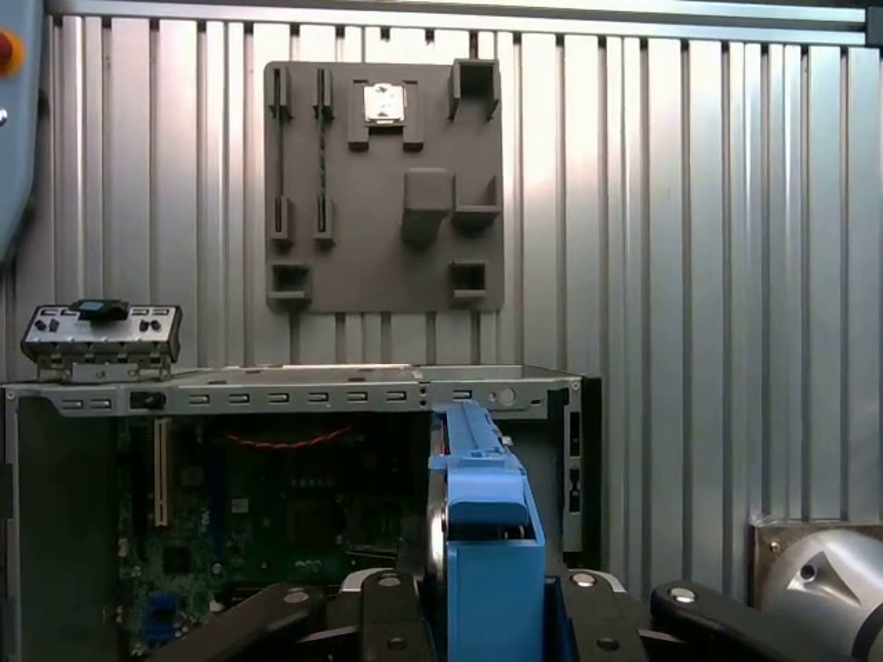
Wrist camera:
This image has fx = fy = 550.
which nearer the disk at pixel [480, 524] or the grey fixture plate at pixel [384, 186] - the disk
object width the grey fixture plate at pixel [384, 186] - 20.4 cm
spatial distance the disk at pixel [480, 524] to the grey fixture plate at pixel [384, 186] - 40.1 cm
